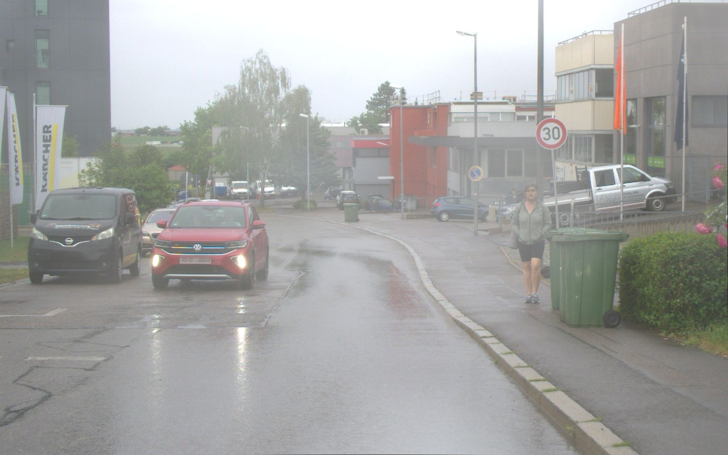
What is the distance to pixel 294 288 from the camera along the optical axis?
2280cm

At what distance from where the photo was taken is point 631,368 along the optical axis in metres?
10.9

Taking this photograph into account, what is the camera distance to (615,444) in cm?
775

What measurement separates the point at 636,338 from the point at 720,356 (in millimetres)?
1719

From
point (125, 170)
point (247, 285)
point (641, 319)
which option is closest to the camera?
point (641, 319)

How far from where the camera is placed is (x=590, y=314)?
14.2 metres

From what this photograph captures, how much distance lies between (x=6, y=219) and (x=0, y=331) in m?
36.3

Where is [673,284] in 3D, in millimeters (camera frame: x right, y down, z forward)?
(3240, 641, 13489)

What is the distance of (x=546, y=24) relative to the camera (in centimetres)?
2461

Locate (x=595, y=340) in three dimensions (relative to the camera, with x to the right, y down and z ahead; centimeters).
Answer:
(234, 117, 1303)

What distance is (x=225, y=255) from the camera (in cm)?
2264

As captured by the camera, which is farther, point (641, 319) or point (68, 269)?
point (68, 269)

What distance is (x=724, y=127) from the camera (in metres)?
50.1

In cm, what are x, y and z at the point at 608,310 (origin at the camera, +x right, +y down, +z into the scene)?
(270, 96, 1420)

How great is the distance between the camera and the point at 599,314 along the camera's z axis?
14.2m

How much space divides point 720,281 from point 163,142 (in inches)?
1802

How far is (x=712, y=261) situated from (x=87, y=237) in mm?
13721

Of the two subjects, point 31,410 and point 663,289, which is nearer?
point 31,410

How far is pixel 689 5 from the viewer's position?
163 feet

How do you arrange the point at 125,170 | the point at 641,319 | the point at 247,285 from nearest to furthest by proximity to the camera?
the point at 641,319, the point at 247,285, the point at 125,170

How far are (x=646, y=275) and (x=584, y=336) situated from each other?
69.1 inches

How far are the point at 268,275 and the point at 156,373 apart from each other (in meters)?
12.2

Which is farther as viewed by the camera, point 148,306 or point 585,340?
point 148,306
